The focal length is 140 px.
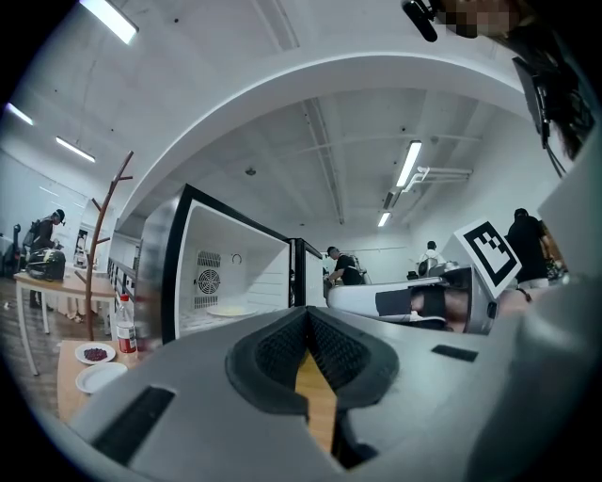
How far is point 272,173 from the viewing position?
3048mm

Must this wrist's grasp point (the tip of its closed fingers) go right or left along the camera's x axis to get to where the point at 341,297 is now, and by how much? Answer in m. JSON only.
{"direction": "right", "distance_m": 0.026}

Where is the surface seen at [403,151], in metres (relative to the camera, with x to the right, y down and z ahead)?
(2.019, -1.764, 2.184)

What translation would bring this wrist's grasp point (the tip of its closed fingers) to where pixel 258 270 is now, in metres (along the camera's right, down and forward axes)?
(-0.181, 0.068, 0.428)

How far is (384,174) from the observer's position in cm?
292.5

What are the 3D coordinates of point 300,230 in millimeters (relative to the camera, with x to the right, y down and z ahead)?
(-59, -378, 5422)

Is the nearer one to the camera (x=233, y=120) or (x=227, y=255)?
(x=227, y=255)

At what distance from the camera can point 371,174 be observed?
298.4cm

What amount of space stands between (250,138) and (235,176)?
44.68 inches

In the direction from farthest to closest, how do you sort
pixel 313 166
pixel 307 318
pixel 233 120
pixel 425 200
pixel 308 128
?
1. pixel 425 200
2. pixel 313 166
3. pixel 308 128
4. pixel 233 120
5. pixel 307 318

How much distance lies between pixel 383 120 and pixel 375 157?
867 millimetres

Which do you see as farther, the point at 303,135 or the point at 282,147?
the point at 282,147

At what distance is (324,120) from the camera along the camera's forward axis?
182.4 cm

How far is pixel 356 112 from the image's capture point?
5.356ft

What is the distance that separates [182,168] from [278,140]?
2369mm

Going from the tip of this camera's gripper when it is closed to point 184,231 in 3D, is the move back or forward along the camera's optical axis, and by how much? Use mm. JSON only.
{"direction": "forward", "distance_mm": 82}

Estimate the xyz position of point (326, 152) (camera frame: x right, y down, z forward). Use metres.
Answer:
(0.468, -1.645, 2.415)

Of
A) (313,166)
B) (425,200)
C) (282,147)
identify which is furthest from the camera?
(425,200)

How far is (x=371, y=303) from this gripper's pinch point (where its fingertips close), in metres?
0.05

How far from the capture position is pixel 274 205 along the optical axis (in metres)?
4.34

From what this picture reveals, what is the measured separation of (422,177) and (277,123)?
2.76 meters

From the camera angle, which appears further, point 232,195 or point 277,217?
point 277,217

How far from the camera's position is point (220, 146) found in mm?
2206

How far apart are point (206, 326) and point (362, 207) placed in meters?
4.90

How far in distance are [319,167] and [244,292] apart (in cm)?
301.1

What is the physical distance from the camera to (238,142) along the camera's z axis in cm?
219.5

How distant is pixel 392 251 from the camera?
482.6 centimetres
